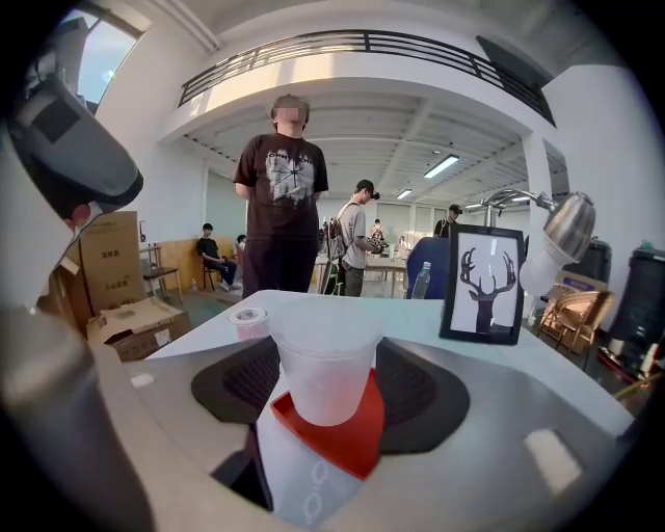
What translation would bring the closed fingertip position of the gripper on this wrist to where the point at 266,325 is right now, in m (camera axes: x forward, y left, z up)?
(0.127, 0.097, -0.050)

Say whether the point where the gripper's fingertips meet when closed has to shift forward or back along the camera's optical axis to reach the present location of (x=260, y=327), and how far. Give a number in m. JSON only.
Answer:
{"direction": "forward", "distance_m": 0.117}

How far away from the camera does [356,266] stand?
1470 millimetres

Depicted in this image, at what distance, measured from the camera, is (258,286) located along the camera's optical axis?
68.0cm

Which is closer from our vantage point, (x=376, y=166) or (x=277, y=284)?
(x=277, y=284)

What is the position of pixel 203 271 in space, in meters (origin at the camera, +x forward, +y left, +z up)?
(2.515, 2.427, -0.188)

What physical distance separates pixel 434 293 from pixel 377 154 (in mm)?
3148

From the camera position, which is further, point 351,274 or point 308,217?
point 351,274

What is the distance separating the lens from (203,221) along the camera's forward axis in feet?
8.619

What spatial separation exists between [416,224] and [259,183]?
4790 millimetres

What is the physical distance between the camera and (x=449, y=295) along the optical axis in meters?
0.221

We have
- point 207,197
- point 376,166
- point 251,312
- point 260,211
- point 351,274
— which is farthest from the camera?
point 376,166

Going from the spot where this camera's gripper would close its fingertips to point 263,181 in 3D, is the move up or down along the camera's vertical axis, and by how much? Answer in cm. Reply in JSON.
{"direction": "up", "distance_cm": 42.9}

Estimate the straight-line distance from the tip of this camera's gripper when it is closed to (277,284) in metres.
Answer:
0.689

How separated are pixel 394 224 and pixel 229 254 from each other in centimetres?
466.3

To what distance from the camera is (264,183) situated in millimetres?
655

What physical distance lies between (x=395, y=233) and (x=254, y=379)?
497.0 cm

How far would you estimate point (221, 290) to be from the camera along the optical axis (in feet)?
8.052

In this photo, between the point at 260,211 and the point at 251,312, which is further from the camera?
the point at 260,211

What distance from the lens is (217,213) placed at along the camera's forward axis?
10.545ft

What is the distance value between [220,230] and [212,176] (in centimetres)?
130.7

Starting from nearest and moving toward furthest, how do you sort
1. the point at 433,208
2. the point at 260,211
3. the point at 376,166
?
the point at 260,211 → the point at 376,166 → the point at 433,208

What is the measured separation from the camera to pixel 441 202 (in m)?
4.155

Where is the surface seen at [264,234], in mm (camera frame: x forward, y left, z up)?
(672, 298, 124)

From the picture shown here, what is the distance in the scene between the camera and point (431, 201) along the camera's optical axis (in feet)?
13.811

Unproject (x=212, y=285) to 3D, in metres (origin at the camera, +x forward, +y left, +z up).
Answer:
(2.418, 2.115, -0.419)

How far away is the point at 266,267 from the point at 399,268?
5.343ft
